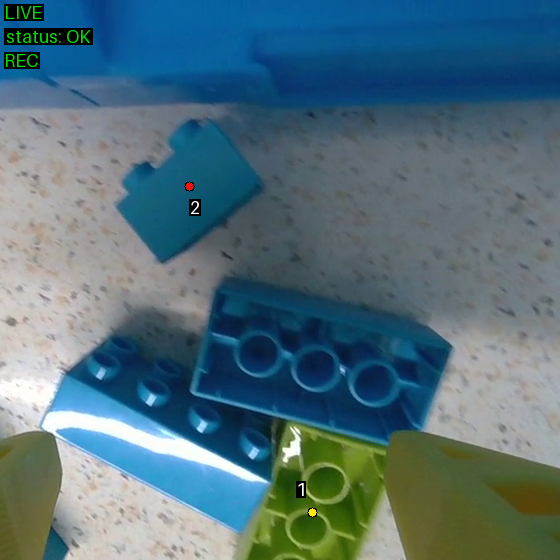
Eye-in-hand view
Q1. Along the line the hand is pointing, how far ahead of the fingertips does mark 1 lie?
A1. 2.1 cm.

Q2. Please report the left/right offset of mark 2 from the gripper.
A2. Left 0.7 cm.

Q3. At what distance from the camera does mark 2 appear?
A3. 11.0 cm.

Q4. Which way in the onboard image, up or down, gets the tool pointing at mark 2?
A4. Up.

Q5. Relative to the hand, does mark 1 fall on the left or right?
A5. Right.

